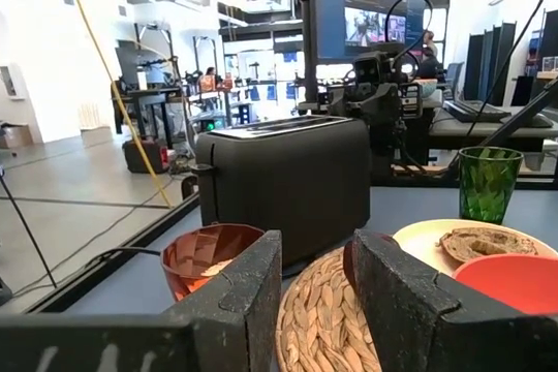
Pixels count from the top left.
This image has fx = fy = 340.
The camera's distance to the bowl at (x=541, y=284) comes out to 28 cm.
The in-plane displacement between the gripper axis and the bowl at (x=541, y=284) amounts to 20 cm to the right and 12 cm down.
